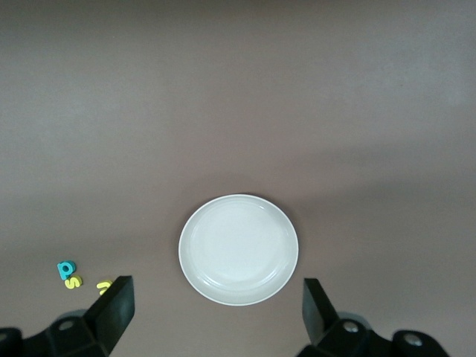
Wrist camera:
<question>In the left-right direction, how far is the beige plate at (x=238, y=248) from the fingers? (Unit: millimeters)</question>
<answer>11 mm right</answer>
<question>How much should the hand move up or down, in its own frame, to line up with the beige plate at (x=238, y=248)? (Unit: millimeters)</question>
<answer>98 mm down</answer>
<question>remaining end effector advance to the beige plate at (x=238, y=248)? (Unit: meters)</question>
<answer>0.326 m</answer>
